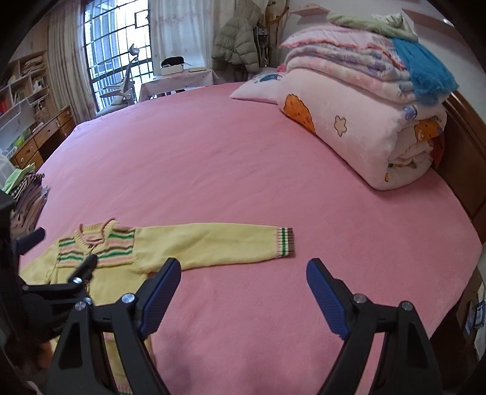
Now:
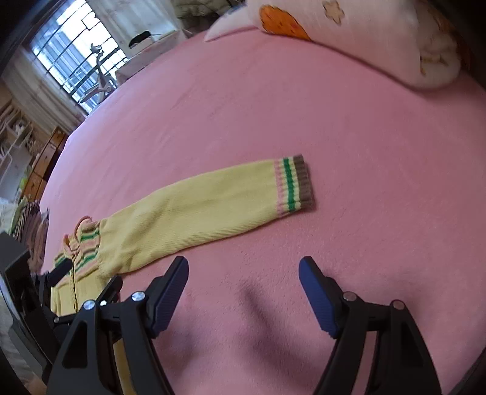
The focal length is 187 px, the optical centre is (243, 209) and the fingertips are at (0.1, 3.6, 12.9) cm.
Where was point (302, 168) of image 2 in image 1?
[291, 235]
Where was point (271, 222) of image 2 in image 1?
[271, 259]
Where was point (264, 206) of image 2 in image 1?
[268, 251]
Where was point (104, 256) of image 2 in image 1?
[140, 255]
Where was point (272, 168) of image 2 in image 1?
[275, 231]
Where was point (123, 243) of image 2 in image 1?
[164, 251]
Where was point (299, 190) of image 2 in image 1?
[288, 246]
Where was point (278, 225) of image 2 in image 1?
[275, 261]
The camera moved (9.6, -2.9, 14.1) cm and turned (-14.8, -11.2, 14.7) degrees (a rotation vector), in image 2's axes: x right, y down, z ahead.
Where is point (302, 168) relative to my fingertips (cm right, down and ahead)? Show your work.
Match in image 1: (291, 235)
Lens distortion: small
Corrected for the turn = (291, 235) rotated by (14.8, 11.2, -14.7) degrees = (332, 168)
Parallax in x = 332 - 302 = 30 px
Pixels from centre = 332 - 243 = 89 px
Depth = (focal length * move right - pixels from centre * move ahead) / parallax = (187 * 9.6 - 89 * 14.1) / 30 = (1795.2 - 1254.9) / 30 = 540.3 / 30 = 18.0 cm
Right of the camera: about 5.9 cm
Down from the camera: about -4.2 cm
Offset = (right, down, depth) - fingertips = (5.9, -4.2, 18.0) - (0.1, 3.6, 12.9) = (5.8, -7.8, 5.1) cm
Between the fingers? no
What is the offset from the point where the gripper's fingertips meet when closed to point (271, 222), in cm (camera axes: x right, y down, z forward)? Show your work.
Match in image 1: (271, 259)
Lens distortion: too large to triangulate
Estimated depth: about 17.9 cm
Right of the camera = (x - centre x) * depth / focal length = (271 - 243) * 17.9 / 187 = 2.7 cm
Down from the camera = (y - centre y) * depth / focal length = (222 - 209) * 17.9 / 187 = 1.2 cm
Offset = (right, down, depth) - fingertips = (2.7, 1.2, 17.9) - (0.1, 3.6, 12.9) = (2.6, -2.4, 5.0) cm
Between the fingers? no
